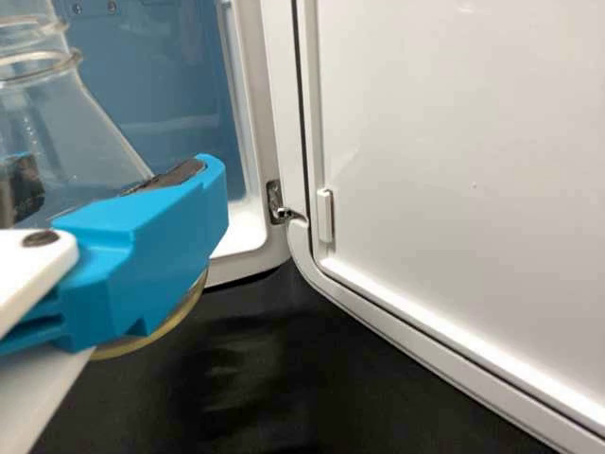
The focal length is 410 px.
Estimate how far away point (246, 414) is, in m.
0.22
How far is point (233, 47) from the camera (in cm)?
26.8
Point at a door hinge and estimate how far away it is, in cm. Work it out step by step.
Location: (280, 213)
Edge pixels: (269, 182), (286, 221)
Size in the image = √((286 − 269)² + (221 − 182)²) = 43 px
Real size ≈ 3.0 cm
Distance from the camera = focal length × real size / size in the image = 410 × 3.0 / 43 = 28.6 cm
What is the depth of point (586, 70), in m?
0.12
